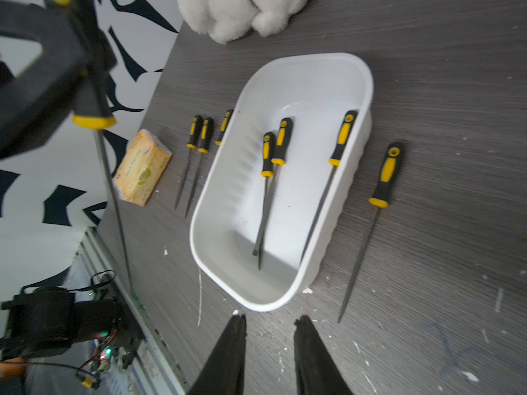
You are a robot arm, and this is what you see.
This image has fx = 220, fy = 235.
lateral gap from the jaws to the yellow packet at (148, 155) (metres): left 0.254
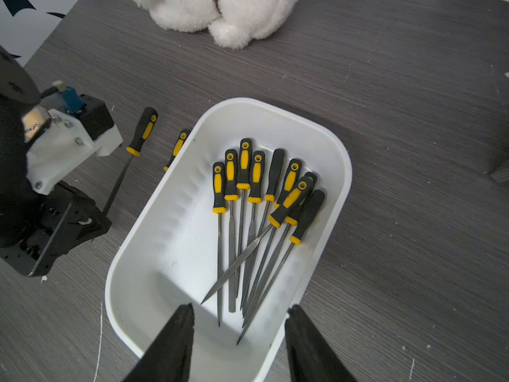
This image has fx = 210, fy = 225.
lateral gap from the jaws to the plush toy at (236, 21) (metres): left 0.012
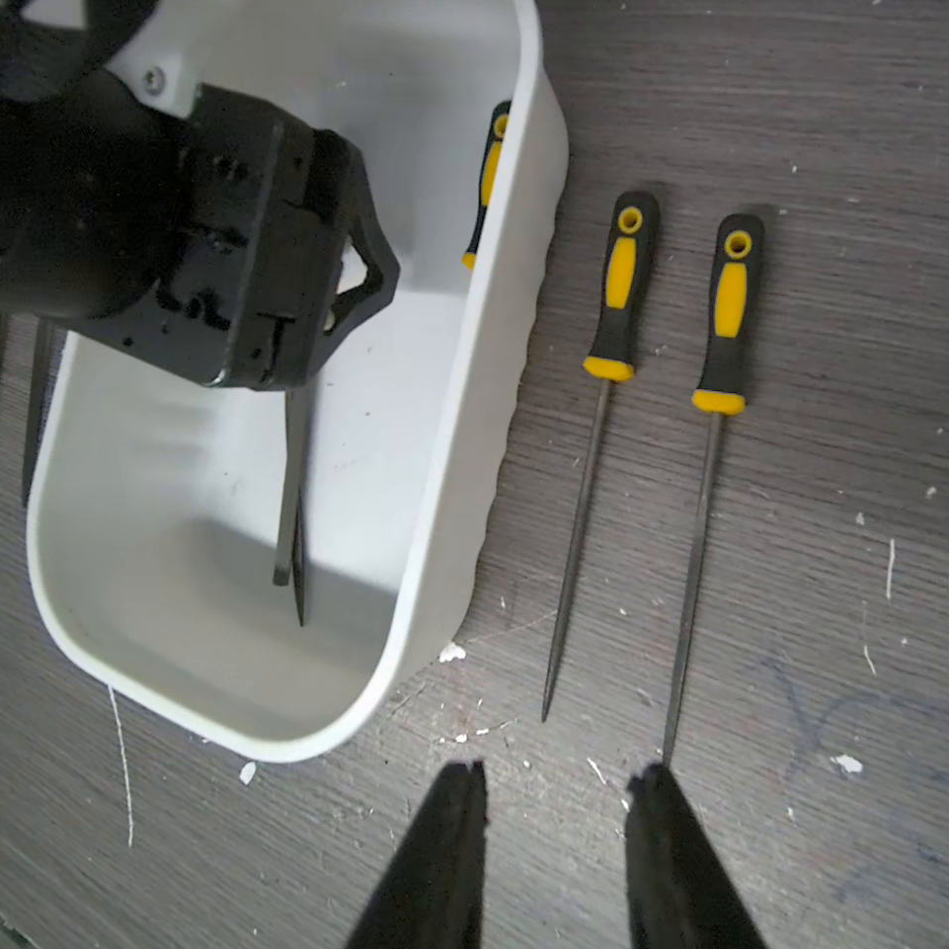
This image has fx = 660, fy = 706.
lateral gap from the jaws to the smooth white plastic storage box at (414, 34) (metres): left 0.059
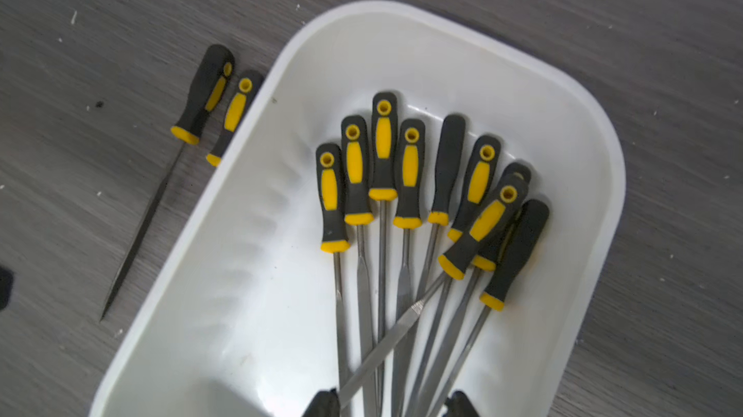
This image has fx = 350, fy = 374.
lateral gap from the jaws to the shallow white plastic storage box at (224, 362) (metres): left 0.099
